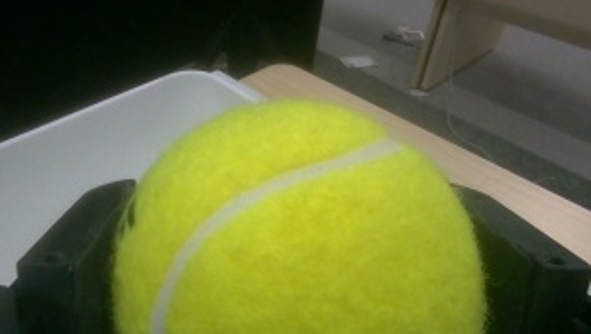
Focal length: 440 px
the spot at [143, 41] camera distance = 1.27 m
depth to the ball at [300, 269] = 0.05 m
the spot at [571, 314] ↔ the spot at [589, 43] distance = 1.58 m
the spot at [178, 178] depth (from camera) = 0.06 m
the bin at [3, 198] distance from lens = 0.21 m
